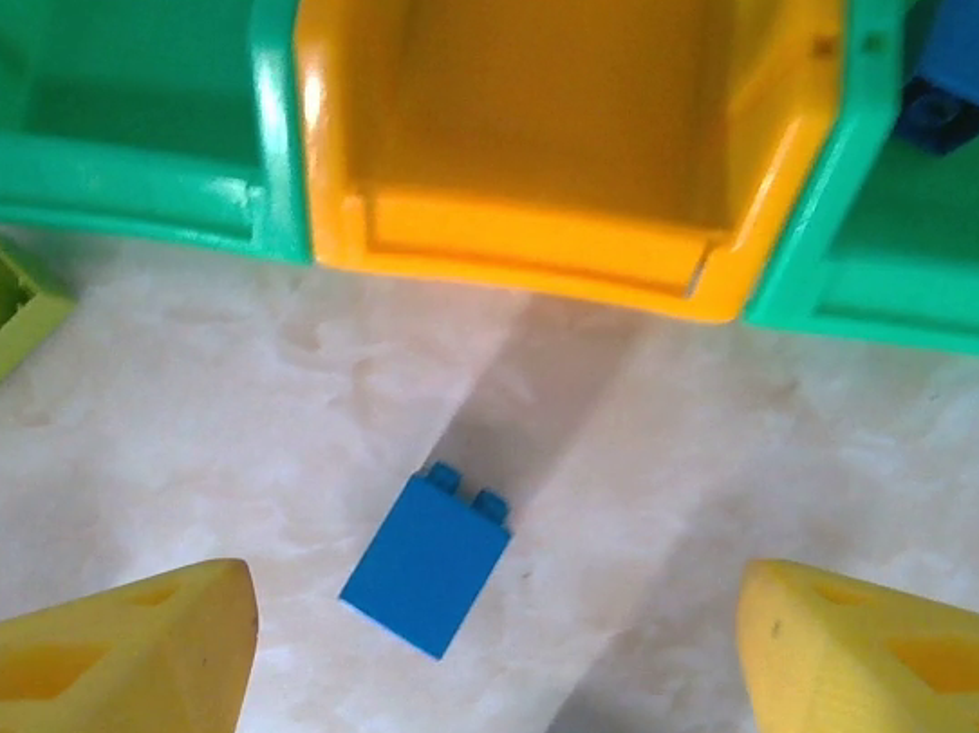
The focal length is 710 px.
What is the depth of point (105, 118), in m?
0.230
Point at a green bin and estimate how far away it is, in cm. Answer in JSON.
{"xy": [105, 89], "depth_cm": 23.1}
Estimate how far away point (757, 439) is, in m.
0.225
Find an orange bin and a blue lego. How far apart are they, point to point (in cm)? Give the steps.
Orange bin: pixel (571, 85), depth ≈ 23.4 cm
Blue lego: pixel (427, 564), depth ≈ 19.0 cm
Offset across the image ≈ 15.0 cm
Depth offset = 23.4 − 19.0 = 4.4 cm
Straight-line distance = √(offset across the image² + depth offset²) = √(15.0² + 4.4²) = 15.6 cm
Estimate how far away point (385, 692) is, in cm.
21.2
